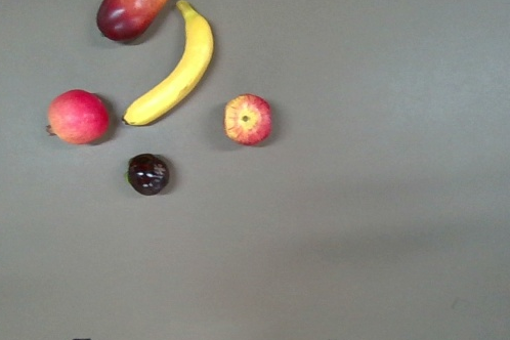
Edge to edge, the small dark red fruit at pixel x=147, y=173 spans 5.9 centimeters.
The scene depth at the small dark red fruit at pixel x=147, y=173 is 55.9 centimeters.
distance from the small dark red fruit at pixel x=147, y=173 to the long curved yellow banana at pixel x=162, y=98 is roughly 10.7 centimeters
The distance from the camera to the long curved yellow banana at pixel x=162, y=98 is 55.6 centimeters.
